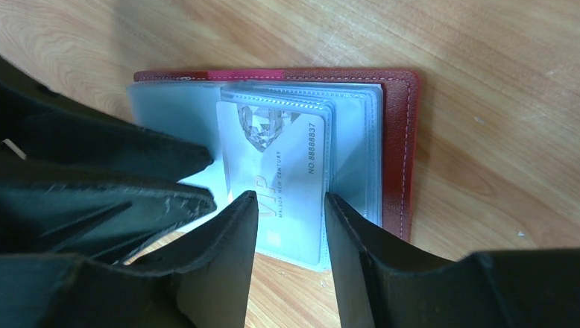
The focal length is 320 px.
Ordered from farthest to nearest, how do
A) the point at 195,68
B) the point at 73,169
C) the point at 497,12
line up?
the point at 195,68 → the point at 73,169 → the point at 497,12

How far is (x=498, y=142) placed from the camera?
0.115 m

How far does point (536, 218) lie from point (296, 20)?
4.83 inches

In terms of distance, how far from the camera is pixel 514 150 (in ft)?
0.373

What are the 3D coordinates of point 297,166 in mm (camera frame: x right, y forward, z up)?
(4, 146, -1)

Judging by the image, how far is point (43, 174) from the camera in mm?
114

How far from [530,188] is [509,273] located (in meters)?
0.108

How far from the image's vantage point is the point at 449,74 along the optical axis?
11.4cm

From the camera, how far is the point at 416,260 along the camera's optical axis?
2.75 inches

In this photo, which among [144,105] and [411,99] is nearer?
[411,99]

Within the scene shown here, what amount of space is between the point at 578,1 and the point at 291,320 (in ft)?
0.710

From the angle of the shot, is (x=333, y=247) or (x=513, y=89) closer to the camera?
(x=513, y=89)

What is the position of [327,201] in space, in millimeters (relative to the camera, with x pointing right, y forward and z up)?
(17, 141, -16)

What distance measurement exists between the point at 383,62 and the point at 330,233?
0.244ft

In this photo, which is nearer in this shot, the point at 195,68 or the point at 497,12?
the point at 497,12

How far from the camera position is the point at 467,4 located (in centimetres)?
10.3

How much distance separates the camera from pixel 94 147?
0.501ft

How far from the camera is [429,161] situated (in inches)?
5.11

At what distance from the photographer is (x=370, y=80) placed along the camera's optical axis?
126mm

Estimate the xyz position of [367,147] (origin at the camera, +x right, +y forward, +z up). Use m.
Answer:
(0.031, 0.129, 0.007)

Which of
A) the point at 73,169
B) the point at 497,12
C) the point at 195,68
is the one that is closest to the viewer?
the point at 497,12

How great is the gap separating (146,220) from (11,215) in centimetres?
4.4

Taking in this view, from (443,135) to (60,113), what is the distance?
16.3 cm
